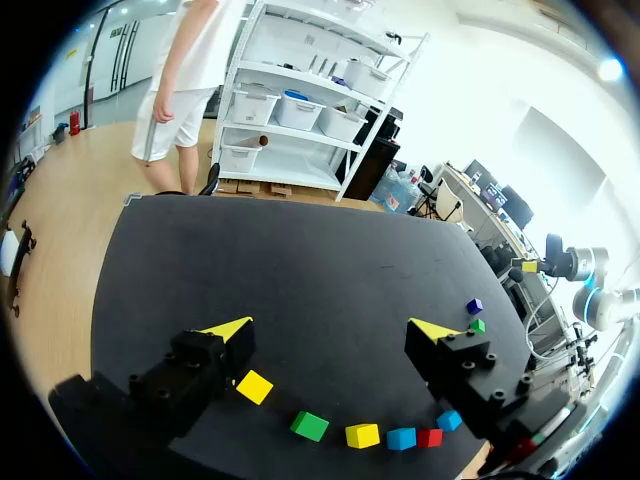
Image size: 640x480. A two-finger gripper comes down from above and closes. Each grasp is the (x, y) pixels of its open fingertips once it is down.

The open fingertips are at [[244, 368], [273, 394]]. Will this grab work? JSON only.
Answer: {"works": true}

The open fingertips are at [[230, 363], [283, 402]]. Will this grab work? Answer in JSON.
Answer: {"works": true}

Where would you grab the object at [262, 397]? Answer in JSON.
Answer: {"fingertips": [[235, 374], [271, 400]]}

